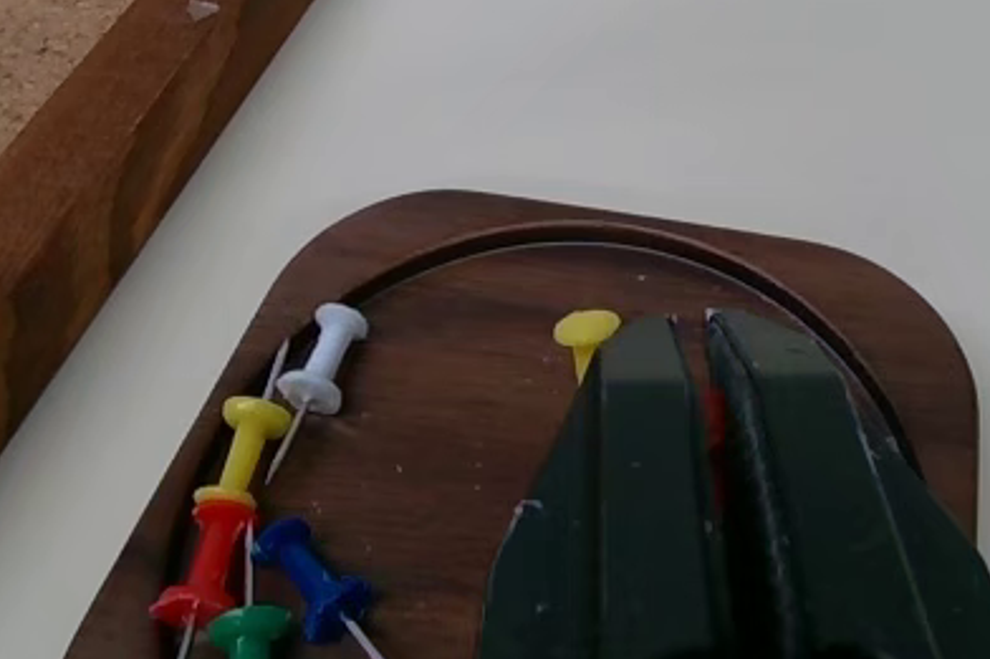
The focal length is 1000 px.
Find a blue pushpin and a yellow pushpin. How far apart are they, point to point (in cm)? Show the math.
Blue pushpin: at (337, 599), depth ≈ 11.2 cm
Yellow pushpin: at (258, 420), depth ≈ 12.5 cm
Gap in the image plane ≈ 2.2 cm
Depth gap = 12.5 − 11.2 = 1.3 cm
Straight-line distance = √(gap in the image plane² + depth gap²) = √(2.2² + 1.3²) = 2.6 cm
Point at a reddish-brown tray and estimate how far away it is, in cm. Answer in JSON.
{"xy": [410, 483], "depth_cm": 12.3}
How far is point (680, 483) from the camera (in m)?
0.068
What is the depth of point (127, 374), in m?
0.146
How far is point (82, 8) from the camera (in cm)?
17.7
